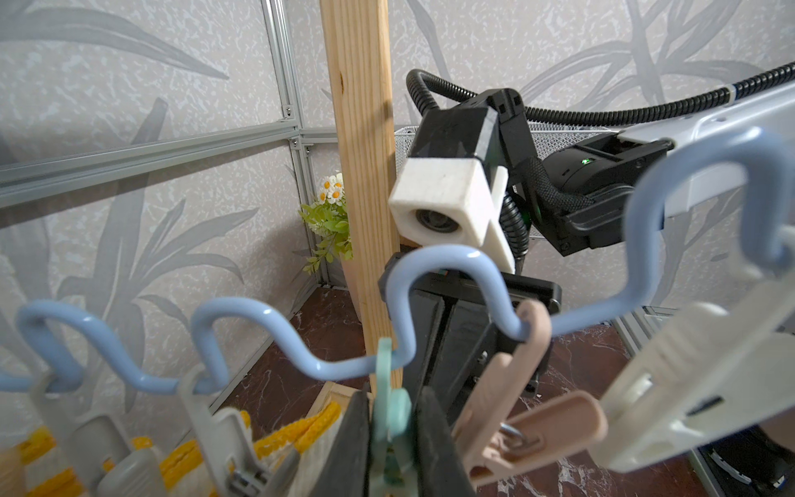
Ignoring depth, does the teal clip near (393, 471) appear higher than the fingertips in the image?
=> no
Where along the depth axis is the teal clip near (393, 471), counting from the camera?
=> 2.5 in
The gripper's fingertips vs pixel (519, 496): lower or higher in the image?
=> higher
